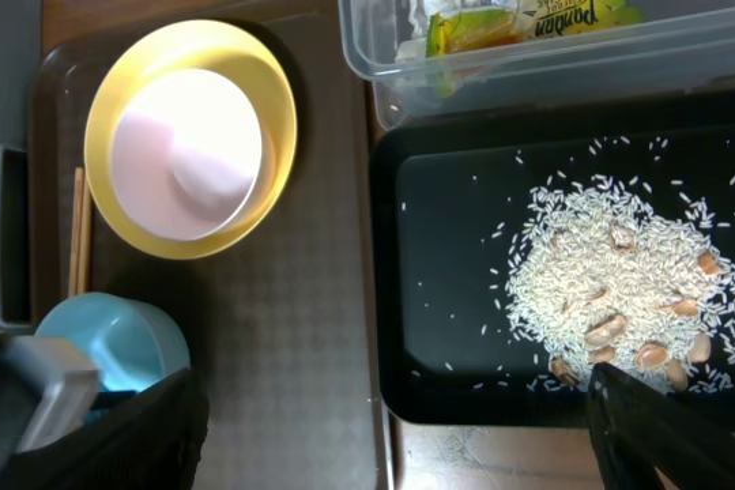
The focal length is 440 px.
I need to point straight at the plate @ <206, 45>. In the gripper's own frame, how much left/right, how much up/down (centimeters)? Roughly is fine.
15 cm to the left, then 7 cm up
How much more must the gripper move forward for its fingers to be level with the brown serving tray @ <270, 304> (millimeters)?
approximately 213 mm
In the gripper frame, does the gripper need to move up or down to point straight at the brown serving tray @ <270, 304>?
down
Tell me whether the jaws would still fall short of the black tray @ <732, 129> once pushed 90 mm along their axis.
yes
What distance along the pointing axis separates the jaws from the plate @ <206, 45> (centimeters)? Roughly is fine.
approximately 31 cm
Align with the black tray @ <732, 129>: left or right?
right
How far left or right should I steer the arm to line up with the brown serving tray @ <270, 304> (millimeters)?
91 mm to the left
